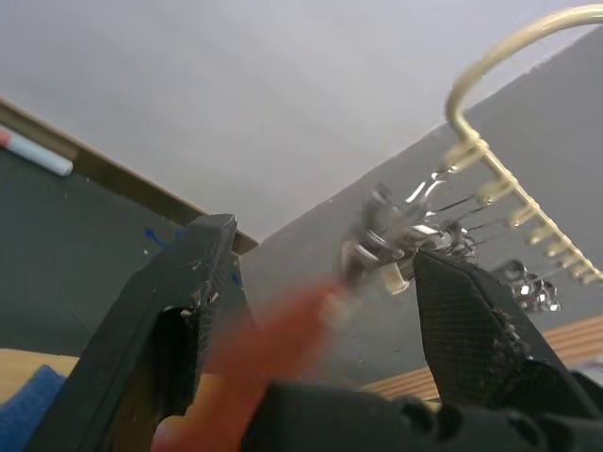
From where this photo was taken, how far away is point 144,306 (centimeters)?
6.1 centimeters
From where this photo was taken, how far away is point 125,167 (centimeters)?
91.7 centimeters
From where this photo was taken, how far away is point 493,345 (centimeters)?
6.8 centimeters
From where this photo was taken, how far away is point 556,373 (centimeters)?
6.0 centimeters
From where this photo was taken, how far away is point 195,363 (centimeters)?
6.7 centimeters
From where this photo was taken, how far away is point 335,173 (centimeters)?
104.7 centimeters
